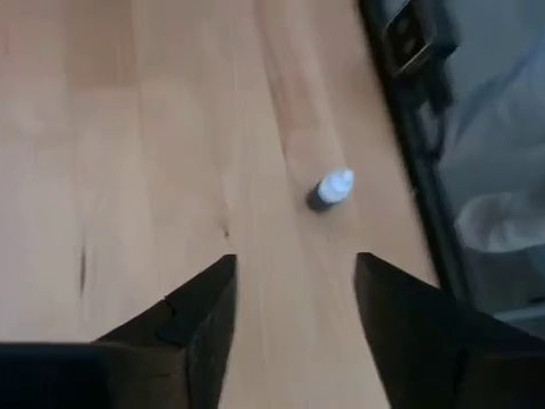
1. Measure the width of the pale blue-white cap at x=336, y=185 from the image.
0.017 m
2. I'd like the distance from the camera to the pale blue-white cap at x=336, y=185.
0.218 m
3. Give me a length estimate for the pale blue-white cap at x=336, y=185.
0.025 m
